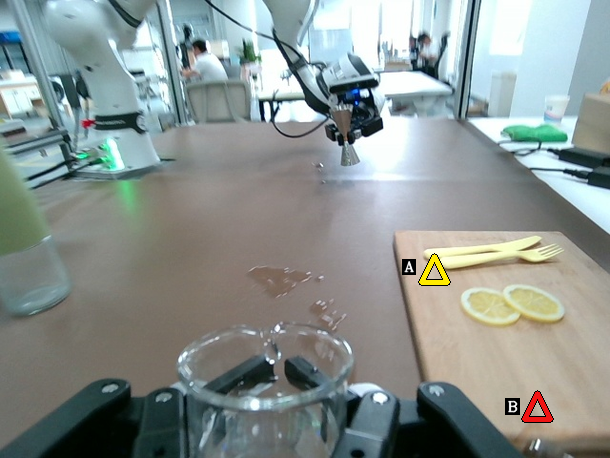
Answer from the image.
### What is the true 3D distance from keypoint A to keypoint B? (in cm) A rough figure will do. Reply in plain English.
My estimate is 20 cm.

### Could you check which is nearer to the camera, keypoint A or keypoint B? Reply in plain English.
Looks like keypoint B.

